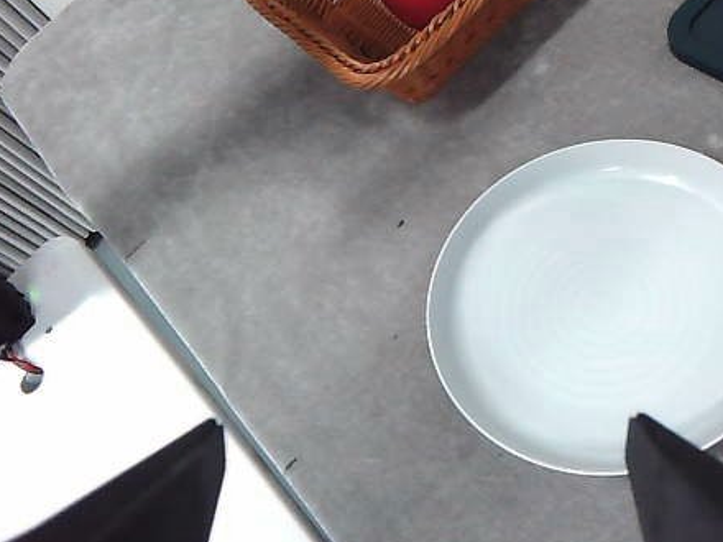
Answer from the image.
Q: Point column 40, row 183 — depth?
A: Around 1.606 meters.
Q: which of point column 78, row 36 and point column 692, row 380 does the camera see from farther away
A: Point column 78, row 36.
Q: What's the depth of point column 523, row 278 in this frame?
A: Around 0.405 meters.
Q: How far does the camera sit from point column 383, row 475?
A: Around 0.394 meters.
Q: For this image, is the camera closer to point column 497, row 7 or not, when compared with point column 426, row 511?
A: No.
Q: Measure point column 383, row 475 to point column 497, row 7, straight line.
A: Around 0.300 meters.
